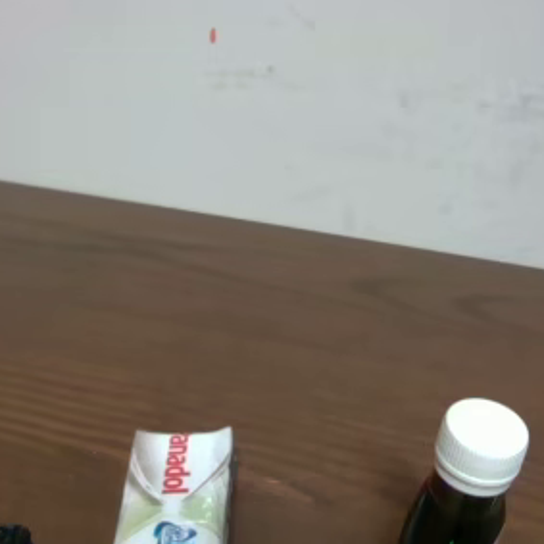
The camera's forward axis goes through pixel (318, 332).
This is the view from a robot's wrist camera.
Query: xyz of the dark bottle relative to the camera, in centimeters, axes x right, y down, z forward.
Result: 4.7, 6.8, 22.0
